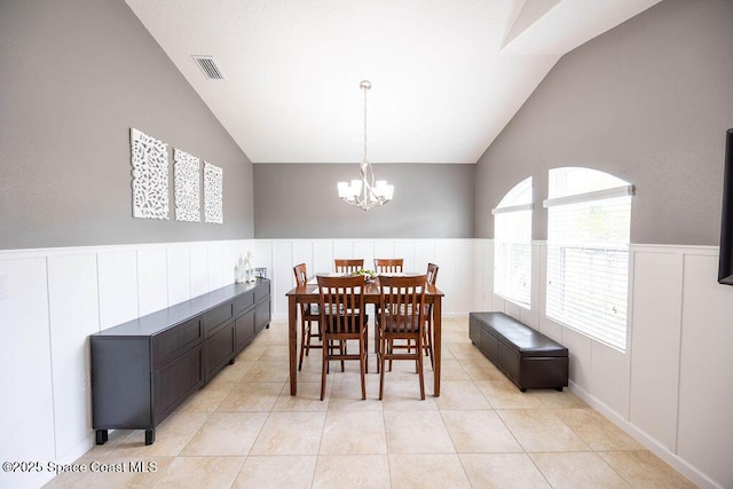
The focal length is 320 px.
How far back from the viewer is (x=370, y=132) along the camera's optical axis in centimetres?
454

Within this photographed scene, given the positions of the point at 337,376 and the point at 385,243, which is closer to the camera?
the point at 337,376

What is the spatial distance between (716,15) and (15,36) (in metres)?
3.86

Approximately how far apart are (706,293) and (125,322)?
3870 millimetres

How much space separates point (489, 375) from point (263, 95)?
13.0ft

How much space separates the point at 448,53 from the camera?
3.09 metres

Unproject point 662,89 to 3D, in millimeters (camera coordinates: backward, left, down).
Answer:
(-2061, -1902, -994)

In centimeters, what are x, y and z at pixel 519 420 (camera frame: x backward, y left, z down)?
(-249, -119, 137)

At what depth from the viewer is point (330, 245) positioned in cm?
544

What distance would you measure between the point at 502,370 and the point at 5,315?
377 centimetres

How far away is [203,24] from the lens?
2.81 meters

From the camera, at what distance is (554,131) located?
3156mm

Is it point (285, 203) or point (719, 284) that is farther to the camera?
point (285, 203)

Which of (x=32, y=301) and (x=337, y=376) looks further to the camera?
(x=337, y=376)

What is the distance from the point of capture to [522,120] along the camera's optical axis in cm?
380

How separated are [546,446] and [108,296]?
3293 millimetres

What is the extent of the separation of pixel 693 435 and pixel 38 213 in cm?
403

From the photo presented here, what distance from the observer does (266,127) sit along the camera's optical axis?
14.5 ft

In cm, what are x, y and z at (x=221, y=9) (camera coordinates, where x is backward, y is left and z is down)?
(-267, 121, -195)

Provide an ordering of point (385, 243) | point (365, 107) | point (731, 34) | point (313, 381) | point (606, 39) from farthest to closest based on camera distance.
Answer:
point (385, 243)
point (365, 107)
point (313, 381)
point (606, 39)
point (731, 34)

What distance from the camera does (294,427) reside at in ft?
7.92

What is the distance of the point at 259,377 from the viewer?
3.27 meters

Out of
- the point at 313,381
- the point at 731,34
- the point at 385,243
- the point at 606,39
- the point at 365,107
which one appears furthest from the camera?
the point at 385,243
